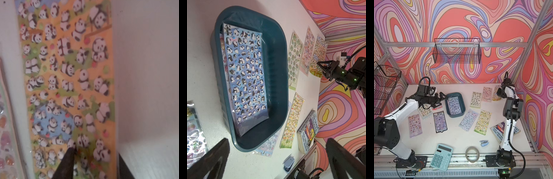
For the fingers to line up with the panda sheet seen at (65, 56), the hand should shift 1.9 cm left.
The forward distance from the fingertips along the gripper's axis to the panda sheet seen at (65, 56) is 2.6 cm.
